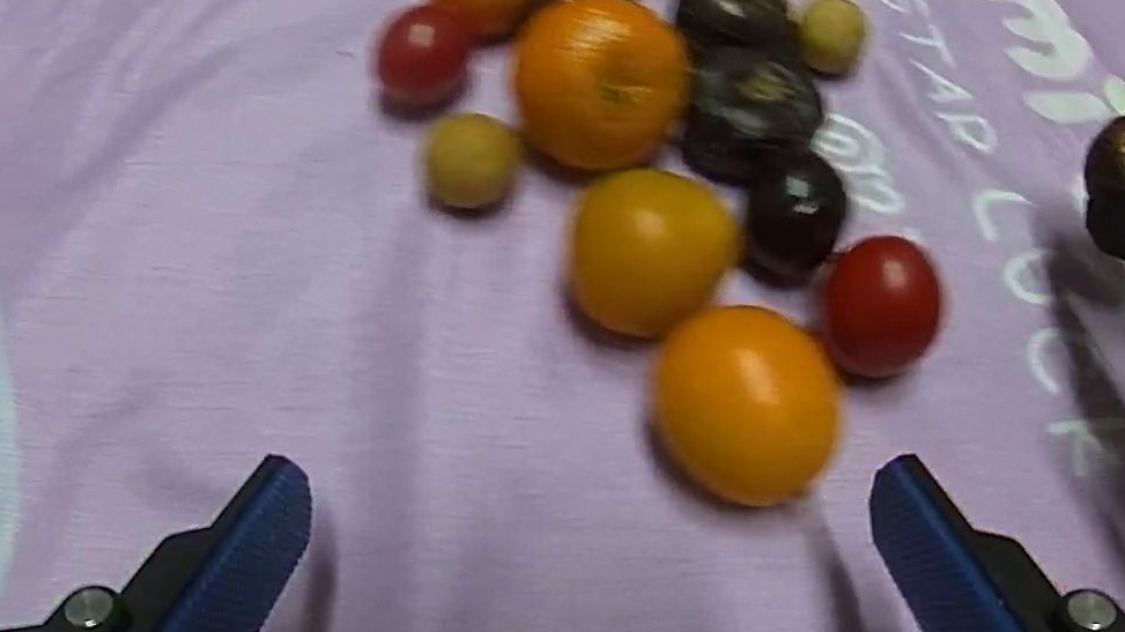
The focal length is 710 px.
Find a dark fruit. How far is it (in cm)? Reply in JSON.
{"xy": [796, 201], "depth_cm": 15.9}
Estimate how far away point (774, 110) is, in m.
0.181
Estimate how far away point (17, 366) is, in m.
0.146
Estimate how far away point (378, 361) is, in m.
0.157
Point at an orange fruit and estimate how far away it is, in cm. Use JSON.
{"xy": [602, 76], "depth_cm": 16.6}
